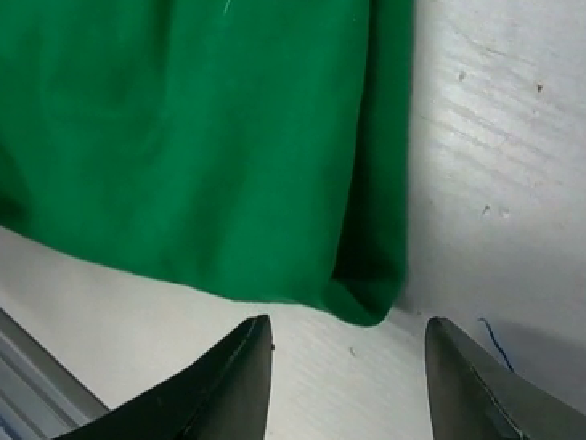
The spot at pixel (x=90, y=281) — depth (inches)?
10.8 inches
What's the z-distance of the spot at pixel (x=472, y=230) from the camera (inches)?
5.9 inches
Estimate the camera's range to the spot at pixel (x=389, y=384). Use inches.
7.1 inches
